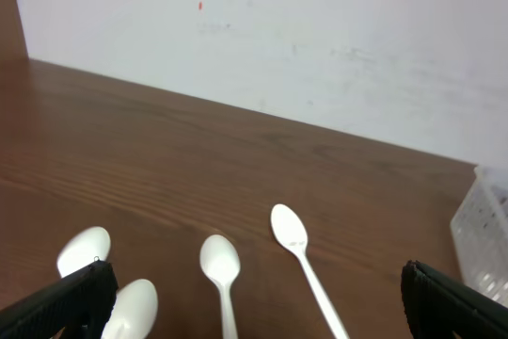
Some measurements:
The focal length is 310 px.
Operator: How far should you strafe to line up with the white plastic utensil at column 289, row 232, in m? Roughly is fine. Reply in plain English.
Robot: For the white plastic utensil at column 289, row 232: 0.04 m right.
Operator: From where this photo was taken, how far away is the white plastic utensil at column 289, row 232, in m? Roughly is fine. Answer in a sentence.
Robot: It's about 0.33 m away.
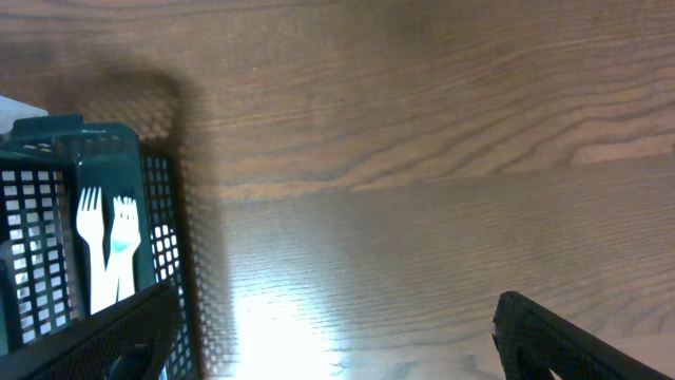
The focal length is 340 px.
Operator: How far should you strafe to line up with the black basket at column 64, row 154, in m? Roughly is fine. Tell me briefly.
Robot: For the black basket at column 64, row 154: 0.25 m left.
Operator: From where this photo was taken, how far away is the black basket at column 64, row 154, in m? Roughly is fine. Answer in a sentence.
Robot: It's about 0.32 m away.
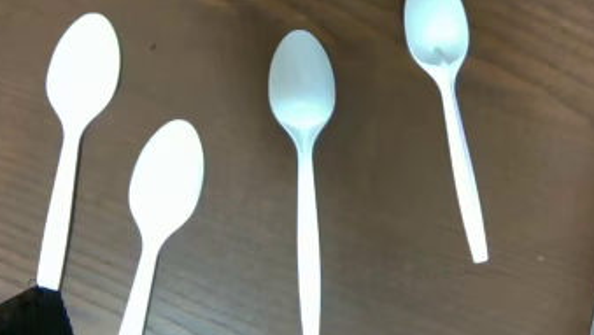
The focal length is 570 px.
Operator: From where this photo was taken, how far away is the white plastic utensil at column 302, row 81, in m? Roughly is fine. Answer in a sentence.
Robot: It's about 0.32 m away.
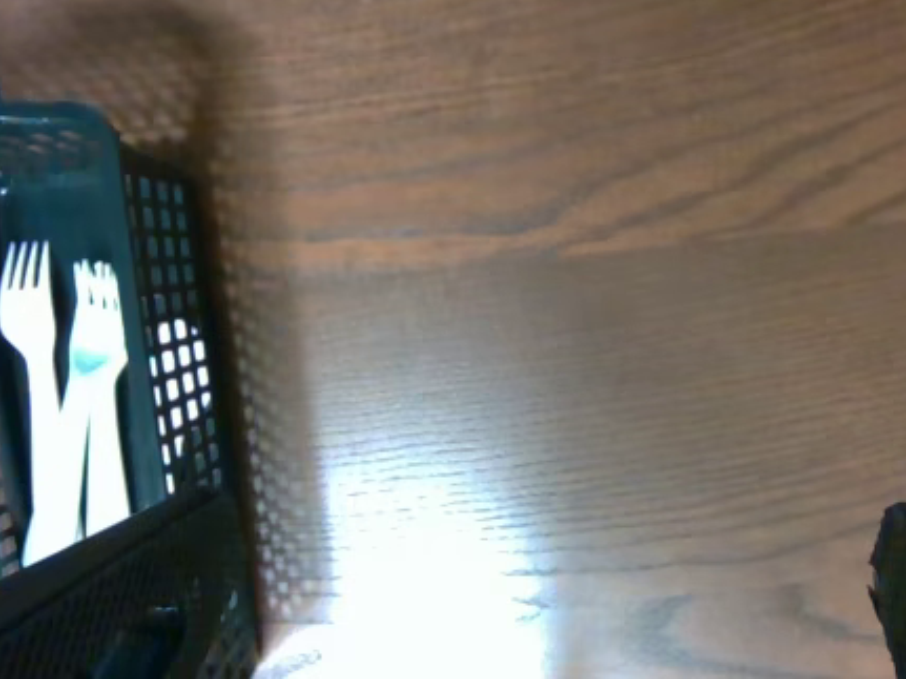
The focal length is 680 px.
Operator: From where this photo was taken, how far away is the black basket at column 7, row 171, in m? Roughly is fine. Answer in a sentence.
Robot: It's about 0.31 m away.
